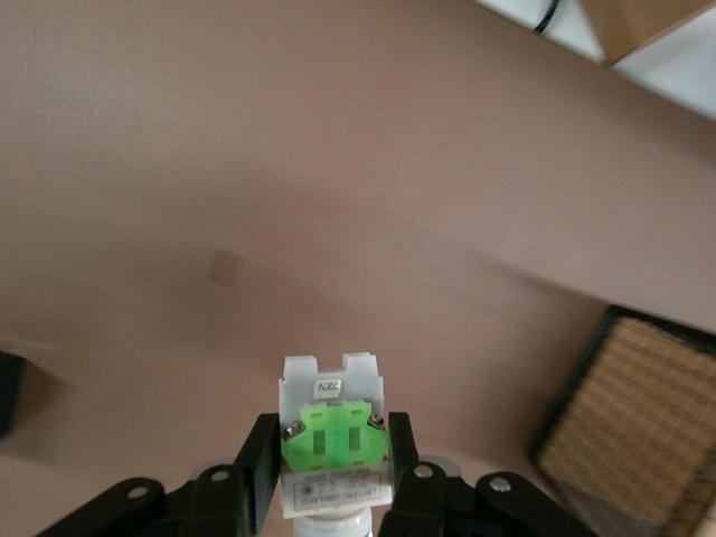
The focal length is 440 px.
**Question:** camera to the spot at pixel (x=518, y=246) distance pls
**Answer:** about 36.9 cm

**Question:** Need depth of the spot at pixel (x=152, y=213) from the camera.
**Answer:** about 36.5 cm

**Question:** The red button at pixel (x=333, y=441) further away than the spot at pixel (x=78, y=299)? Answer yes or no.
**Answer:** no

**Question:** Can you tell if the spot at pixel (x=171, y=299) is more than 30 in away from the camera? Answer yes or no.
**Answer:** no

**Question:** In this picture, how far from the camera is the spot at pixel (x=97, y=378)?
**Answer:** about 38.2 cm

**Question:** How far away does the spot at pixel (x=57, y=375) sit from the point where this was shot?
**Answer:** about 38.2 cm

